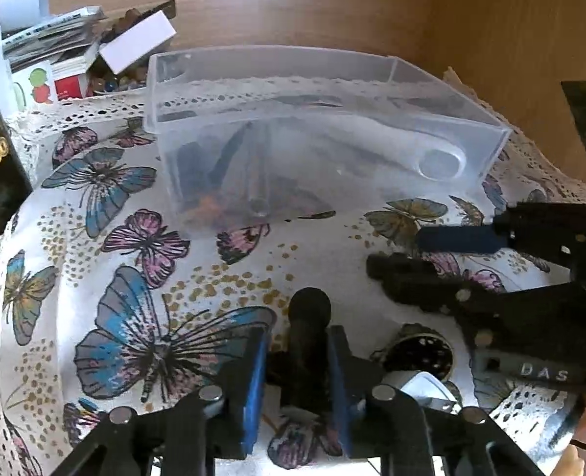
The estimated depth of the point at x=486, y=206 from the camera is 0.230 m.
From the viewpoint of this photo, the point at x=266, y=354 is 0.107 m away.
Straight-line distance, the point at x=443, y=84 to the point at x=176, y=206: 0.254 m.
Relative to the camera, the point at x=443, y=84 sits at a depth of 0.231 m.
